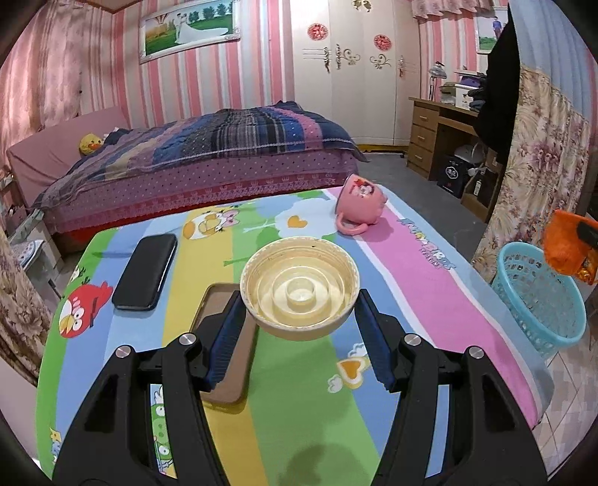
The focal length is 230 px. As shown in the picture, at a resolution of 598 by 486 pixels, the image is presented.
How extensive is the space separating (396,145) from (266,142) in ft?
7.06

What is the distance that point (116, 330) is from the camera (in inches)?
8.60

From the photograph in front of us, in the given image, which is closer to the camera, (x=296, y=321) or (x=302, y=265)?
(x=296, y=321)

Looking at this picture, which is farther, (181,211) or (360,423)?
(181,211)

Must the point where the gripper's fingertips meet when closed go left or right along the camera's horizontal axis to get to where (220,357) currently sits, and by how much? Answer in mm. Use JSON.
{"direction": "left", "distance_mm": 27}

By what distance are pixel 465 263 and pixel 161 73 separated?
3323 millimetres

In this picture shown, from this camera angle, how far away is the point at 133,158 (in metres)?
0.92

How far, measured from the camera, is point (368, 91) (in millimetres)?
2096

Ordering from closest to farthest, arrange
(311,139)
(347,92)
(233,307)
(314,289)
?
(233,307) → (314,289) → (311,139) → (347,92)

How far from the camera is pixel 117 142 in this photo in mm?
1664

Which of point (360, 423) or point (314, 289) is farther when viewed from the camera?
point (360, 423)

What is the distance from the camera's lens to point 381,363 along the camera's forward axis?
69mm

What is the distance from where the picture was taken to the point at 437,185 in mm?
1776

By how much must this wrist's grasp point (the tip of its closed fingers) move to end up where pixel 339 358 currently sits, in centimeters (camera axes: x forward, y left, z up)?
(7.6, -4.1, -8.6)

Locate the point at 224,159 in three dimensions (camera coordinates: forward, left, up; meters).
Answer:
(0.983, 0.342, 0.363)

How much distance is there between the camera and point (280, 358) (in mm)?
210

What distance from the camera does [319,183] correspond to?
1.13 m

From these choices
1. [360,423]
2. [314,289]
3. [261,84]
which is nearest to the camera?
[314,289]

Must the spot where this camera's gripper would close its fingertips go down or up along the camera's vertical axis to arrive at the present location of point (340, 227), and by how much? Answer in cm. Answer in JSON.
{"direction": "up", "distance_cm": 5.2}

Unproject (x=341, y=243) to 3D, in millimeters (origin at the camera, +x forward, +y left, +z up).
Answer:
(355, -66, -8)

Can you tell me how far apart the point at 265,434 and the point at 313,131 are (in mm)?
1106

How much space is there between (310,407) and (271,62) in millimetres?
3107

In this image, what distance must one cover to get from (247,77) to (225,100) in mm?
404

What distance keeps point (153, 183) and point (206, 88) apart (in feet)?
6.83

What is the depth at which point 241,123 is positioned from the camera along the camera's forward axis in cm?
110.6

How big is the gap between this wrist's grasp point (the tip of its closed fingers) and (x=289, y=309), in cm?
2.1

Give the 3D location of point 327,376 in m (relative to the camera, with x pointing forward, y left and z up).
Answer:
(0.193, -0.027, -0.133)
